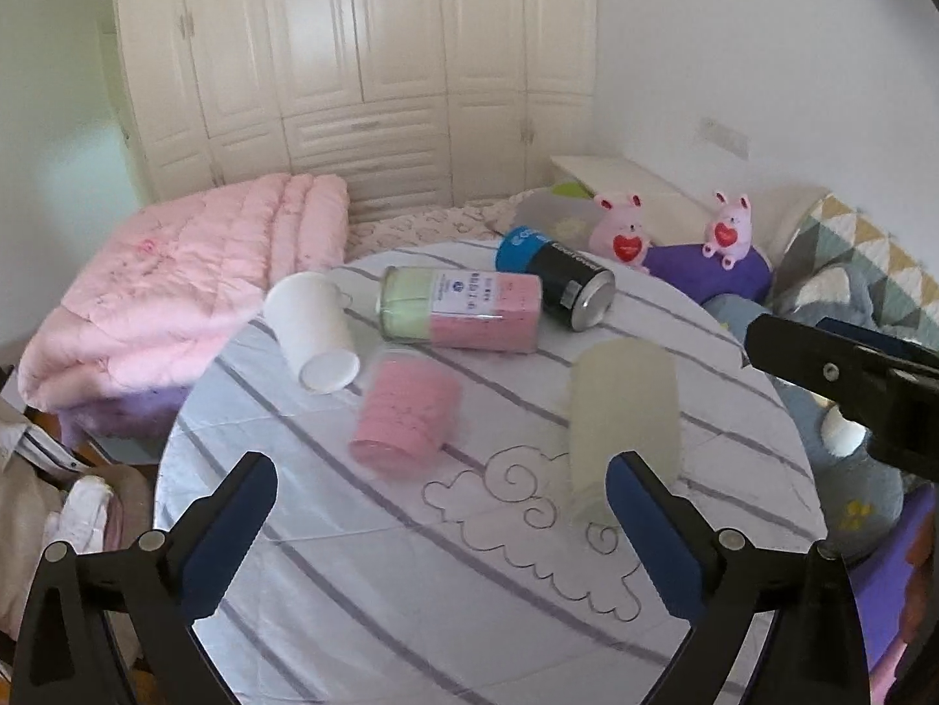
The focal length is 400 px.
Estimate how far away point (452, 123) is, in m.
1.723
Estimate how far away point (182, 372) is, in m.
0.746
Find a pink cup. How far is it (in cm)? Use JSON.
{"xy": [405, 420], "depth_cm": 23.3}
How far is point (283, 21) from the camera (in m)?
1.256
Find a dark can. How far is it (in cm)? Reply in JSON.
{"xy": [561, 280], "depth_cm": 33.5}
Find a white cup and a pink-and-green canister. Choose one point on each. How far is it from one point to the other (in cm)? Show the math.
White cup: pixel (315, 332), depth ≈ 29.4 cm
Pink-and-green canister: pixel (463, 310), depth ≈ 30.7 cm
Difference across the image ≈ 11.5 cm
Depth difference = 30.7 − 29.4 = 1.3 cm
Total distance = √(difference across the image² + depth difference²) = √(11.5² + 1.3²) = 11.6 cm
